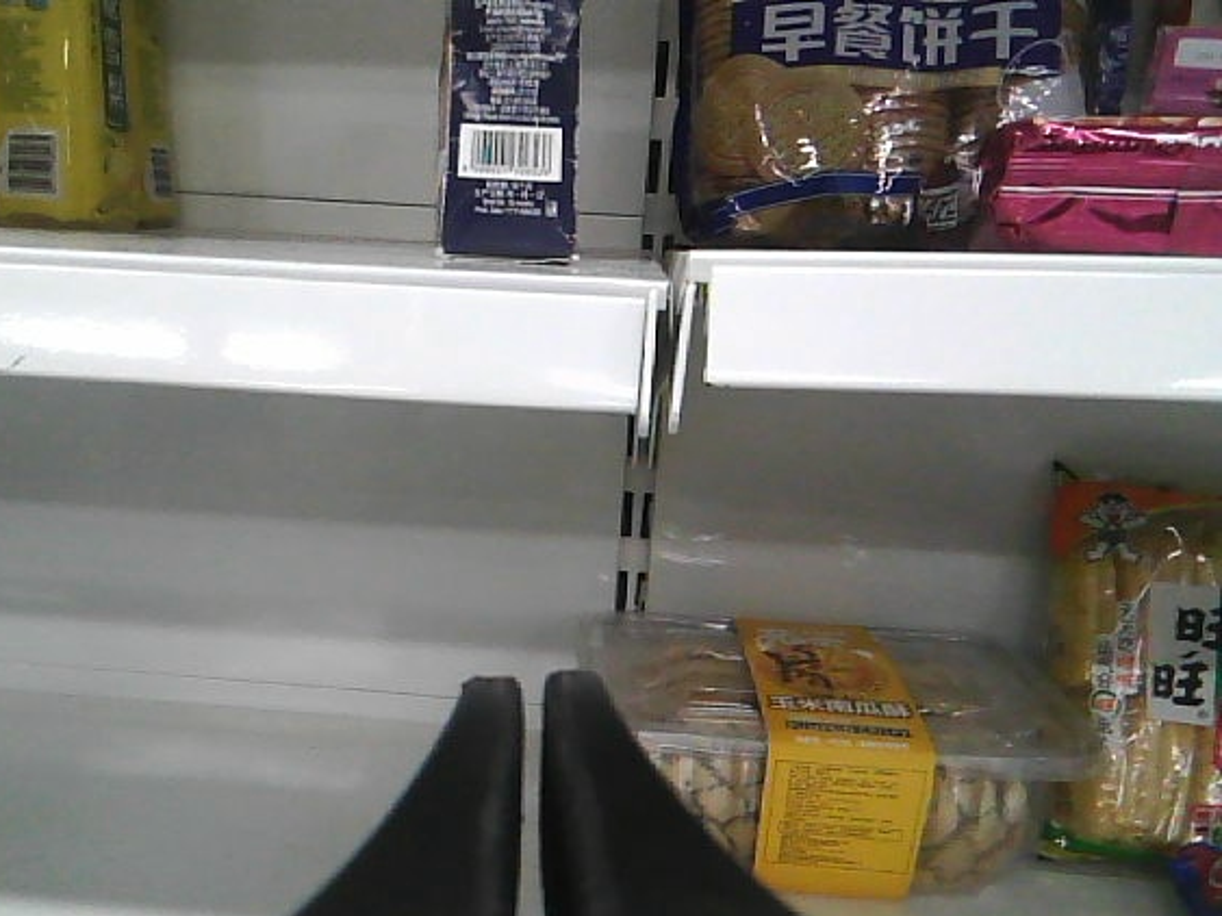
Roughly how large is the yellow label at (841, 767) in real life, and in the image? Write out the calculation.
Physical size ≈ 14.5 cm
Opposite edges: (834, 625), (849, 894)
Size in the image = √((849 − 834)² + (894 − 625)²) = 269 px
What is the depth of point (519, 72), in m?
0.32
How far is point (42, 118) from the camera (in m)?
0.48
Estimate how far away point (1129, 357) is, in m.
0.24
